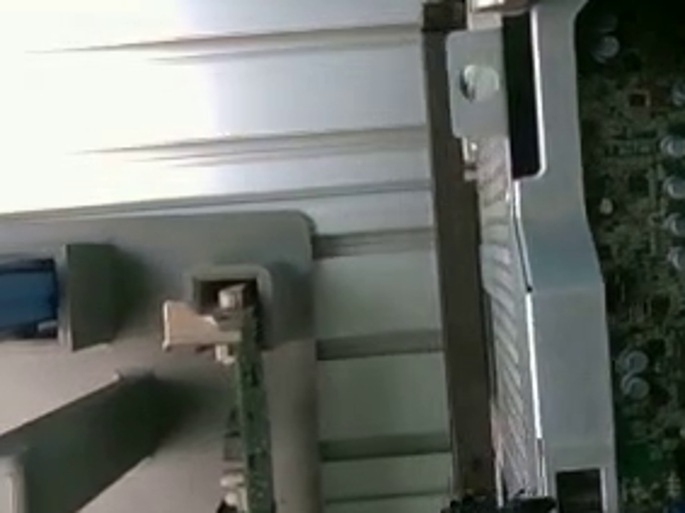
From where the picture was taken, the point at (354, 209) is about 37 centimeters away.
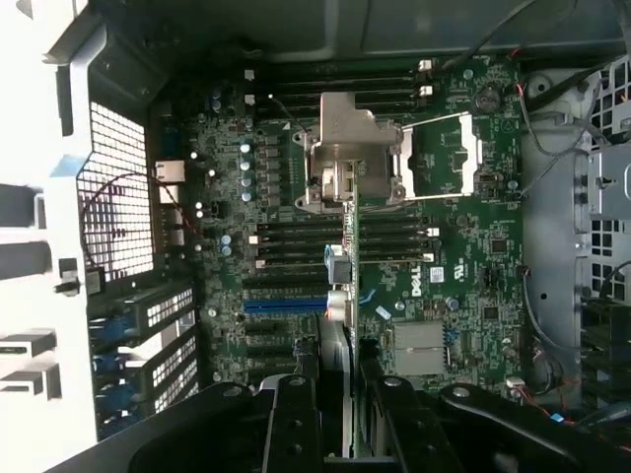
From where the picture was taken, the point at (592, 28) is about 29 centimeters away.
